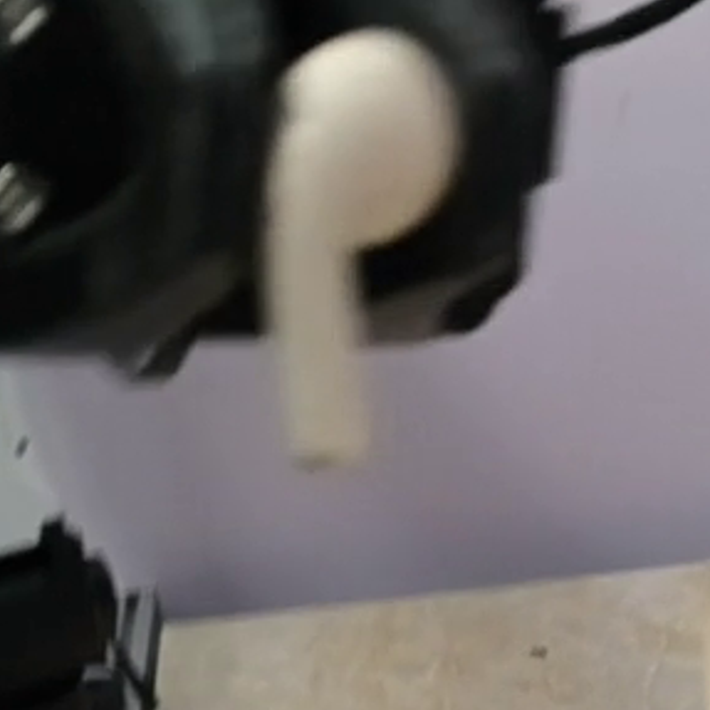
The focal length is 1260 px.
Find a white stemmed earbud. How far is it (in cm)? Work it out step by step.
Pixel: (367, 144)
Edges: (323, 464), (382, 30)
Span in the image = sqrt((382 - 323)^2 + (464 - 30)^2) = 438 px
Physical span ≈ 3.3 cm
Distance = focal length * physical span / span in the image = 1260 * 3.3 / 438 = 9.5 cm
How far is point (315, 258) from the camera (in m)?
0.088
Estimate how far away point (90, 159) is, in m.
0.133
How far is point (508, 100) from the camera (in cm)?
9.1
